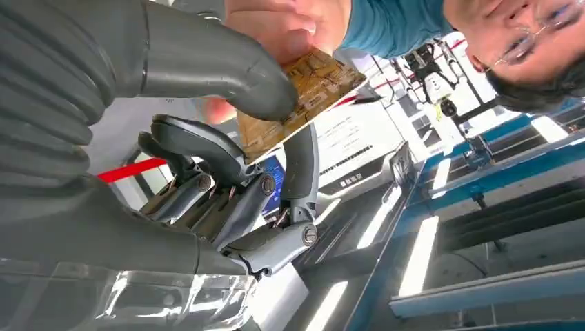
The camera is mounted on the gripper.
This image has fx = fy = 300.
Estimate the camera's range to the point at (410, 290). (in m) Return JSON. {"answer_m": 2.45}
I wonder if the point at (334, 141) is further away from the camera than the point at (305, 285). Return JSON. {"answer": true}
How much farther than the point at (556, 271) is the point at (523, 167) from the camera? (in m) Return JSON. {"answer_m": 1.52}
